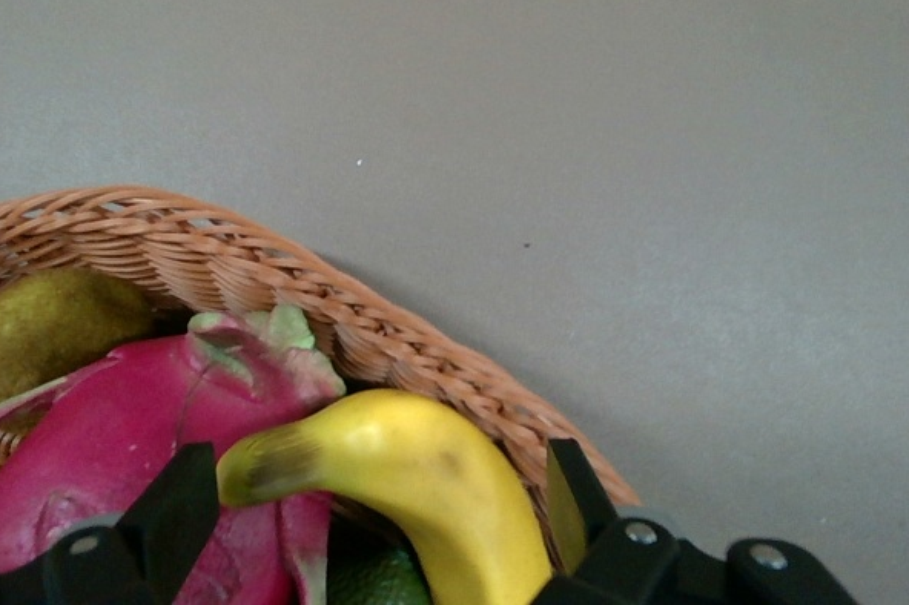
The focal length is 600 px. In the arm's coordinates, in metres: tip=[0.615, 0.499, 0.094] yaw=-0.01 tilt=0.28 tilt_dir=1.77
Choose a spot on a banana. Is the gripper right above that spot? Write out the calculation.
Banana: pixel (401, 482)
Spot straight below the gripper: (385, 449)
Error right in the picture ≈ 0.004 m
Error up in the picture ≈ -0.010 m
Picture right, in the arm's axes = (cos(yaw), sin(yaw)) = (cos(-0.01), sin(-0.01)) = (1.000, -0.010)
Picture up, in the arm's axes = (-sin(yaw), cos(yaw)) = (0.010, 1.000)
Move = error right × picture right + error up × picture up = 0.004 × (1.000, -0.010) + (-0.010) × (0.010, 1.000) = (0.004, -0.010) m
Target = tip + move = (0.615, 0.499) + (0.004, -0.010) = (0.619, 0.489) m
Length of the move = √(0.004² + (-0.010)²) = 0.011 m
Lined up (within 0.02 m)? 0.011 < 0.02, so yes
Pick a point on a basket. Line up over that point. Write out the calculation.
Basket: pixel (232, 254)
Spot straight below the gripper: (385, 449)
Error right in the picture ≈ -0.055 m
Error up in the picture ≈ 0.061 m
Picture right, in the arm's axes = (cos(yaw), sin(yaw)) = (cos(-0.01), sin(-0.01)) = (1.000, -0.010)
Picture up, in the arm's axes = (-sin(yaw), cos(yaw)) = (0.010, 1.000)
Move = error right × picture right + error up × picture up = -0.055 × (1.000, -0.010) + 0.061 × (0.010, 1.000) = (-0.054, 0.062) m
Target = tip + move = (0.615, 0.499) + (-0.054, 0.062) = (0.561, 0.561) m
Length of the move = √((-0.054)² + 0.062²) = 0.082 m
Lined up already (within 0.02 m)? 0.082 ≥ 0.02, so no
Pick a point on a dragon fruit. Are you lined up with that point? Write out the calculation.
Dragon fruit: pixel (95, 438)
Spot straight below the gripper: (385, 449)
Error right in the picture ≈ -0.079 m
Error up in the picture ≈ 0.006 m
Picture right, in the arm's axes = (cos(yaw), sin(yaw)) = (cos(-0.01), sin(-0.01)) = (1.000, -0.010)
Picture up, in the arm's axes = (-sin(yaw), cos(yaw)) = (0.010, 1.000)
Move = error right × picture right + error up × picture up = -0.079 × (1.000, -0.010) + 0.006 × (0.010, 1.000) = (-0.079, 0.007) m
Target = tip + move = (0.615, 0.499) + (-0.079, 0.007) = (0.536, 0.506) m
Length of the move = √((-0.079)² + 0.007²) = 0.079 m
Lined up (within 0.02 m)? 0.079 ≥ 0.02, so no
